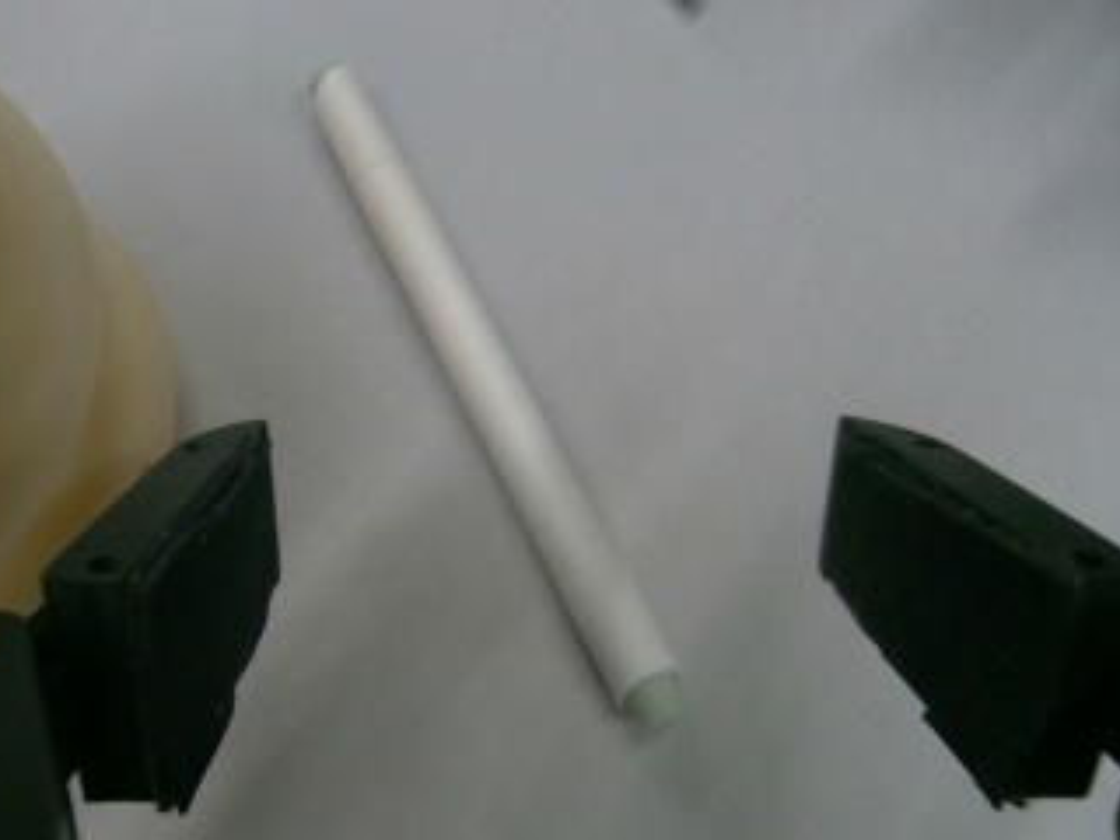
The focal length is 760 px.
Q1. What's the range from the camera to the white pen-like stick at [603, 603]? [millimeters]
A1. Close to 130 millimeters.

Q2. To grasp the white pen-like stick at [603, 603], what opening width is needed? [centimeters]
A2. It measures about 1.1 centimeters.

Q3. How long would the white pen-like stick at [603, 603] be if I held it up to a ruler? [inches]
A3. 5.7 inches end to end.

